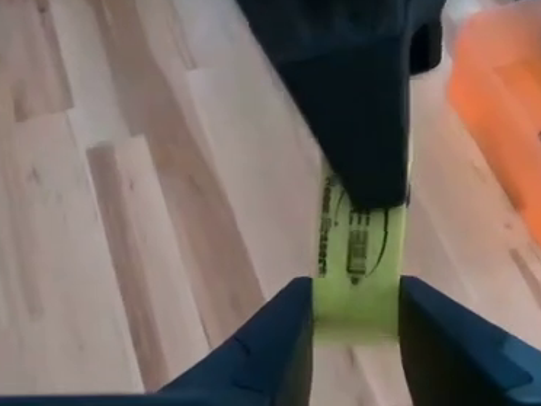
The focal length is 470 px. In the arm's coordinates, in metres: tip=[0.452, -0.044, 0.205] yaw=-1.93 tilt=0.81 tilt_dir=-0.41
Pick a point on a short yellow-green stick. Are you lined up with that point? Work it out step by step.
Short yellow-green stick: pixel (359, 267)
Spot straight below the gripper: (362, 294)
Gap right in the picture ≈ -0.001 m
Gap up in the picture ≈ 0.004 m
Picture right, in the arm's axes = (cos(yaw), sin(yaw)) = (cos(-1.93), sin(-1.93)) = (-0.352, -0.936)
Picture up, in the arm's axes = (-sin(yaw), cos(yaw)) = (0.936, -0.352)
Move = gap right × picture right + gap up × picture up = -0.001 × (-0.352, -0.936) + 0.004 × (0.936, -0.352) = (0.004, 0.000) m
New position = tip + move = (0.452, -0.044) + (0.004, 0.000) = (0.456, -0.044) m
Distance to move = √(0.004² + 0.000²) = 0.004 m
Lined up (within 0.02 m)? 0.004 < 0.02, so yes
